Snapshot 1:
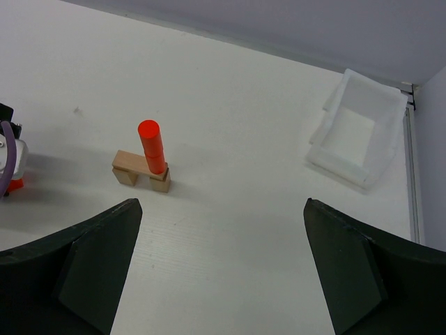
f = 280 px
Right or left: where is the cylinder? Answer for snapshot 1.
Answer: left
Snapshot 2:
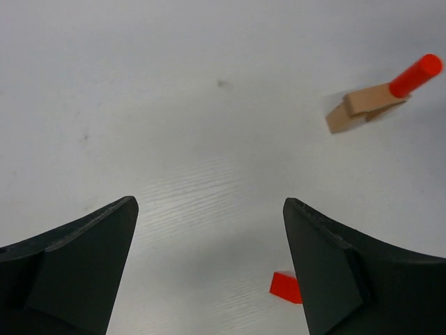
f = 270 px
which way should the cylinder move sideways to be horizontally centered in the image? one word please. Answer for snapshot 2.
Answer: left
